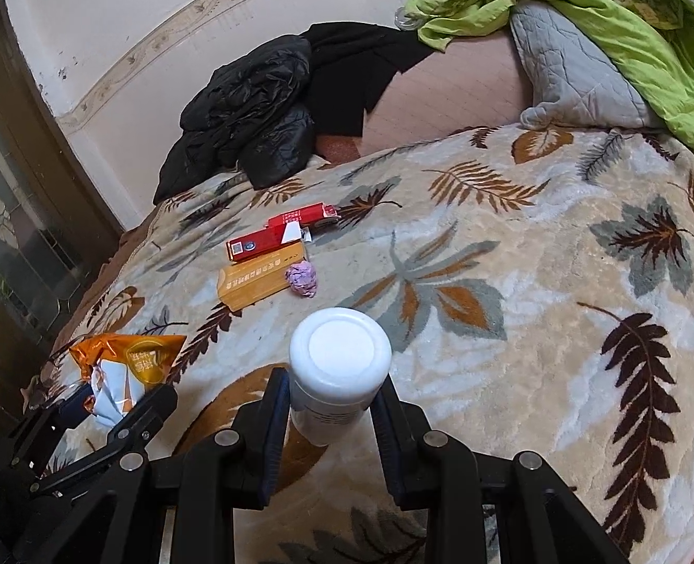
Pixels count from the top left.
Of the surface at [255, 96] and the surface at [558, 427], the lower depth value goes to the surface at [558, 427].
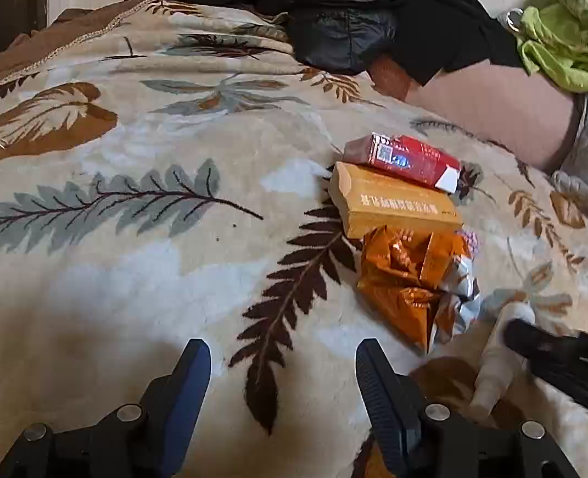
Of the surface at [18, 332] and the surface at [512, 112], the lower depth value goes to the surface at [18, 332].
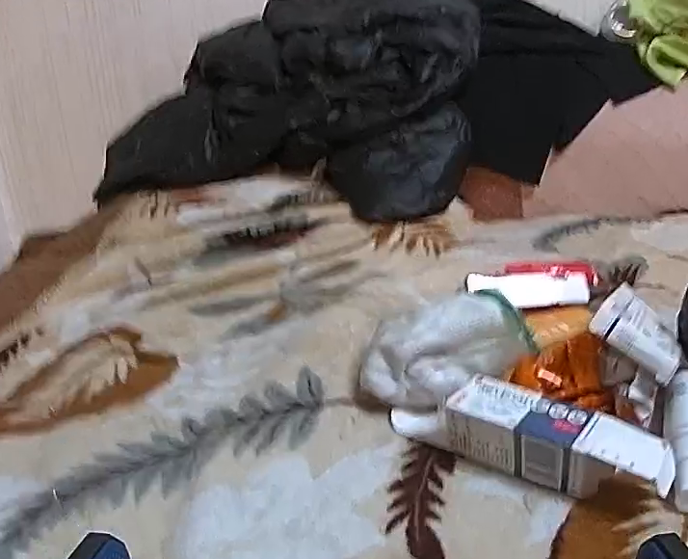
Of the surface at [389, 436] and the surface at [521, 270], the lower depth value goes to the surface at [389, 436].
